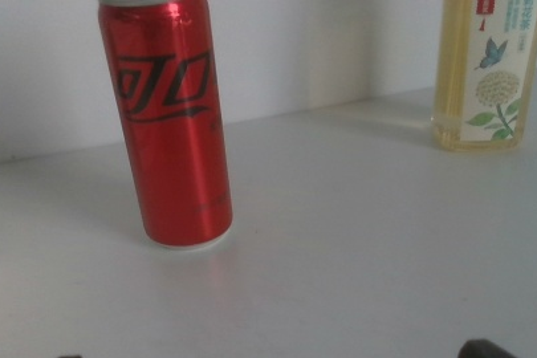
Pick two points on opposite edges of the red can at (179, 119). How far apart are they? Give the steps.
Physical size ≈ 5.3 cm
Edges: (123, 126), (220, 114)
Size in the image = √((220 - 123)² + (126 - 114)²) = 98 px
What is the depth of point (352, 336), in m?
0.29
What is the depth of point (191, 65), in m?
0.30
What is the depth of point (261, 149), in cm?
48.8
